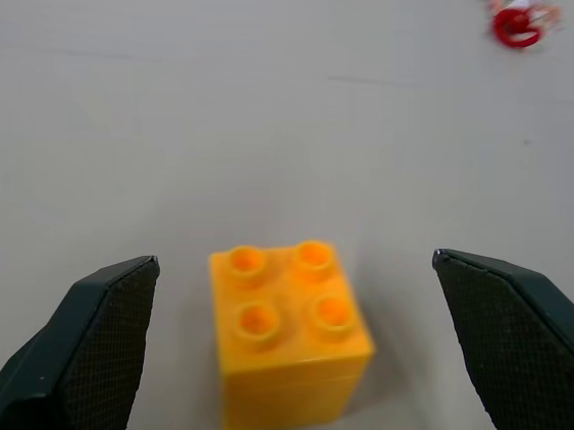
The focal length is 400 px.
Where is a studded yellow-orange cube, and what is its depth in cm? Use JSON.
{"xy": [296, 345], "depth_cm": 9.3}
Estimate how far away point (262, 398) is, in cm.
9.9
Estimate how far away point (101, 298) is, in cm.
6.9
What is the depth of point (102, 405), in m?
0.066
